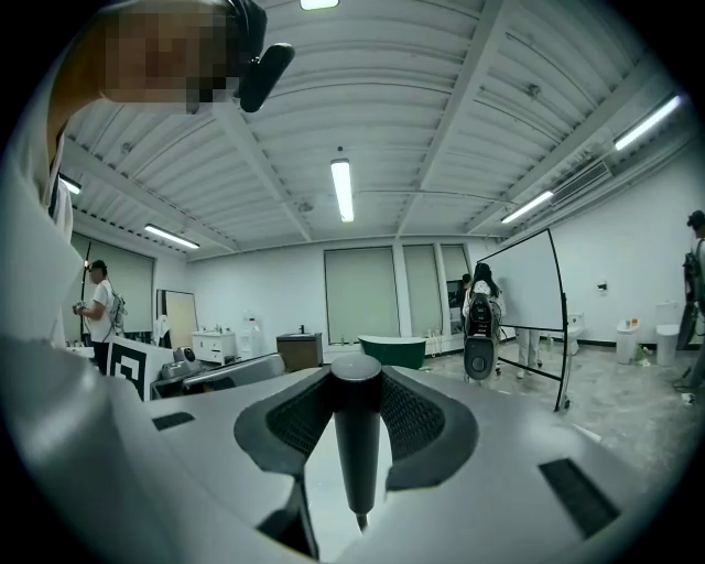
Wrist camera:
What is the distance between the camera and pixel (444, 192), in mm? 3193 mm
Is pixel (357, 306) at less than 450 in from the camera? yes
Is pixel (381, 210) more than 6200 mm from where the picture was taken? no
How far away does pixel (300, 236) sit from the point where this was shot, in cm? 475.7 cm
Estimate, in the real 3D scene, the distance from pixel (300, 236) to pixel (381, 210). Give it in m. 2.462 m
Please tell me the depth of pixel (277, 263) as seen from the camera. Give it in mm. 4790 mm
